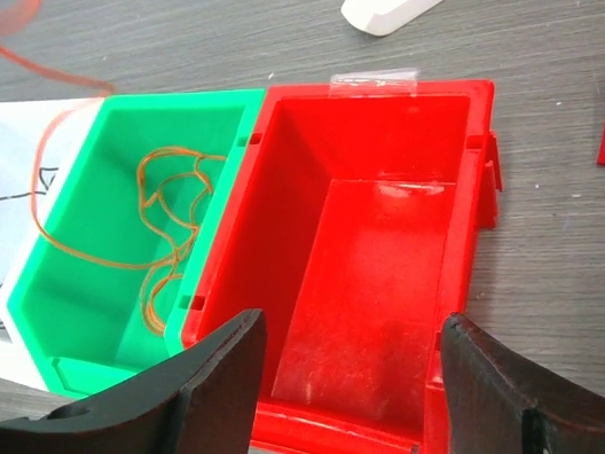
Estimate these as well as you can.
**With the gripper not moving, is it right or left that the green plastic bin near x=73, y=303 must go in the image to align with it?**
right

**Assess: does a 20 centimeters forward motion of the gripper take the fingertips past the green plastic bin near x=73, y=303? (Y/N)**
Y

